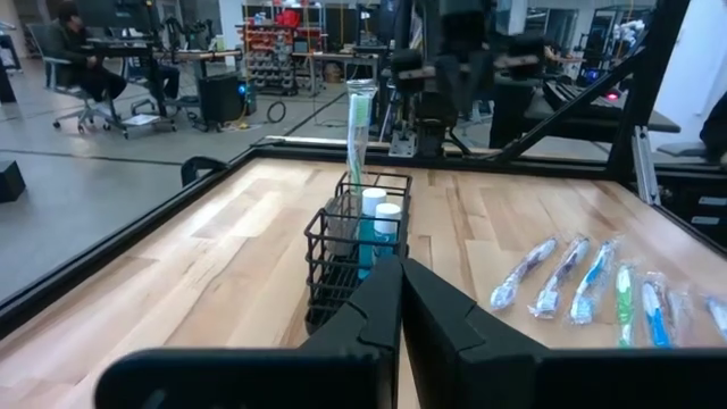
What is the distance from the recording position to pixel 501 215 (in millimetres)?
596

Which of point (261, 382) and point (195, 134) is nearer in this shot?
point (261, 382)

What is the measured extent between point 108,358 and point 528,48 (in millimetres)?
547

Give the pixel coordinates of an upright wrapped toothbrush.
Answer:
(359,136)

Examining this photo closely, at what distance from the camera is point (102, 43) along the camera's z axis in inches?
128.47

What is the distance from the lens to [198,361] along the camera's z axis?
35 mm

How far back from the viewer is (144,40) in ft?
11.366

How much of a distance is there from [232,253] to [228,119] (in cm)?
369.1

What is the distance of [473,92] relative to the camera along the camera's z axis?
0.444 m

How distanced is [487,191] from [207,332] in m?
0.523

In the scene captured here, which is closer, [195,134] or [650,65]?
[650,65]

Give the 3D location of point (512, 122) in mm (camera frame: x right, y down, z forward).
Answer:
(434, -257, 1088)

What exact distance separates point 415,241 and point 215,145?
3241 mm

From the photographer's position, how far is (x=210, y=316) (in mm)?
369

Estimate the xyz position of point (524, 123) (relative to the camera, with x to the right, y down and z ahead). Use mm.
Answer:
(462, -251, 1075)

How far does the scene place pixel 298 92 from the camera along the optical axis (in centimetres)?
444.4

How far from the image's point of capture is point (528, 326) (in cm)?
37.2

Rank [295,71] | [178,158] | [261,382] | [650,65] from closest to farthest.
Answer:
[261,382] → [650,65] → [178,158] → [295,71]
